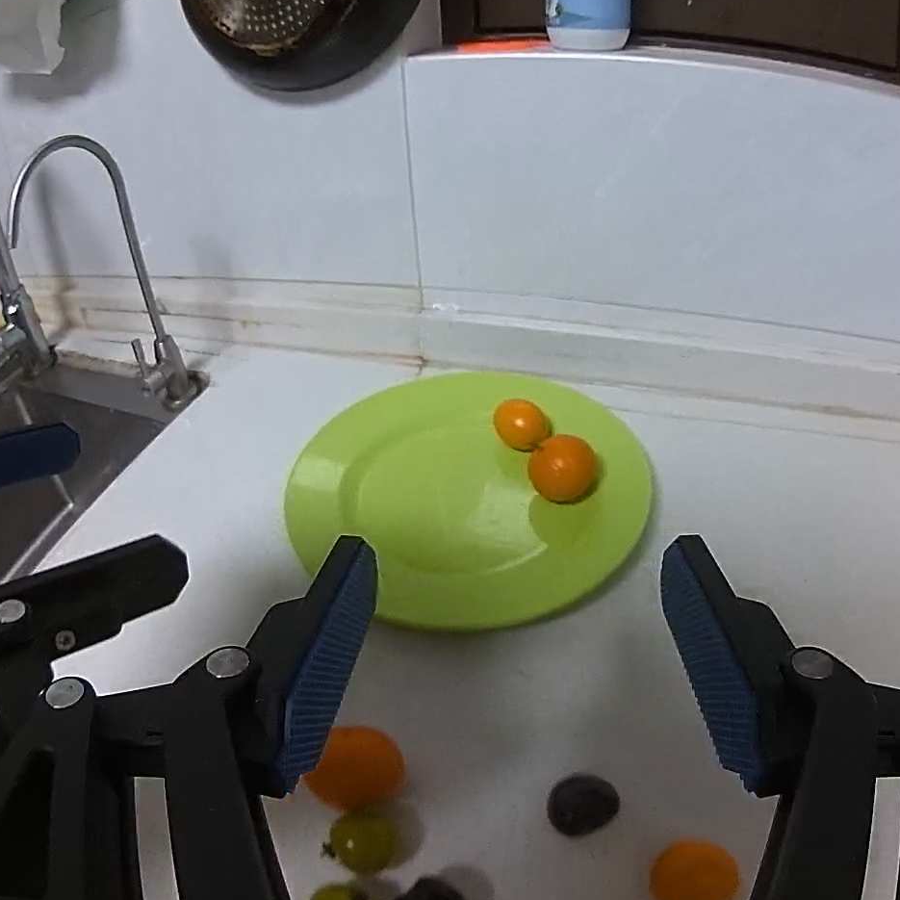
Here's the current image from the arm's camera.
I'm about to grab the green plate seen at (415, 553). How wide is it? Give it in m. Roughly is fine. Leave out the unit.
0.22
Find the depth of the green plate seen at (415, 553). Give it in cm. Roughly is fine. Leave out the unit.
32
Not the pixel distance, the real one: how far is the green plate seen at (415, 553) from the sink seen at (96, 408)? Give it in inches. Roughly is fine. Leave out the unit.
16
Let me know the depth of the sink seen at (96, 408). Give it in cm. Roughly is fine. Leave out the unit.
48
